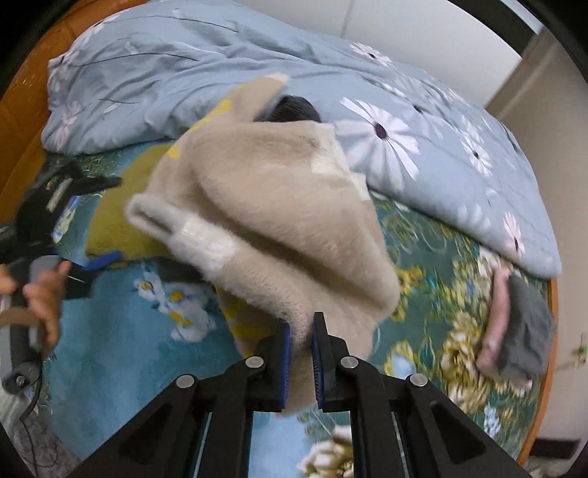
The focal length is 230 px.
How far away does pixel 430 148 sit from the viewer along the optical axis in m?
0.407

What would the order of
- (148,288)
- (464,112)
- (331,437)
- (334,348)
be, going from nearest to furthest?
(334,348) → (331,437) → (148,288) → (464,112)

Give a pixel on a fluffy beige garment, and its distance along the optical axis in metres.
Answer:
(279, 220), 0.122 metres

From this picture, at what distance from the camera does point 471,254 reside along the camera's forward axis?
40.8 cm

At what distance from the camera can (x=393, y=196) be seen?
0.415m

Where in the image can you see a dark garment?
(297, 108)

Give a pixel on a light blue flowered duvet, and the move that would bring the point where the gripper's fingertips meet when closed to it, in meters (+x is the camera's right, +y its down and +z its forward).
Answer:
(404, 121), offset (0.249, -0.347, 0.285)

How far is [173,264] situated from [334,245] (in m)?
0.359

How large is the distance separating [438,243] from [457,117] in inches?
21.30

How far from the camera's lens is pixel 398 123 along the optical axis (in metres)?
0.413

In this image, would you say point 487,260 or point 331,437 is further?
point 487,260

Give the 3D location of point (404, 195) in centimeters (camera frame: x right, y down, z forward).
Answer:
(21.8, -12.1, 40.8)

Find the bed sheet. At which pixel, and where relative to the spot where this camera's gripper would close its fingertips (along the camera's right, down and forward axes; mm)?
(121, 331), offset (-359, 118, 212)

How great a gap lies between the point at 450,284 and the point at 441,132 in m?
0.379

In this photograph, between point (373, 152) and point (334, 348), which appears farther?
point (373, 152)

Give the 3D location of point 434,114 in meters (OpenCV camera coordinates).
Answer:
(0.400, -0.410, 0.467)

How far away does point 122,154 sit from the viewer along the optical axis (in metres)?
0.408

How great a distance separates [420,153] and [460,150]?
0.494ft

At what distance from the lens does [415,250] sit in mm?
392

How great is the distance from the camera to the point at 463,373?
0.312 m

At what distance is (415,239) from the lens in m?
0.399
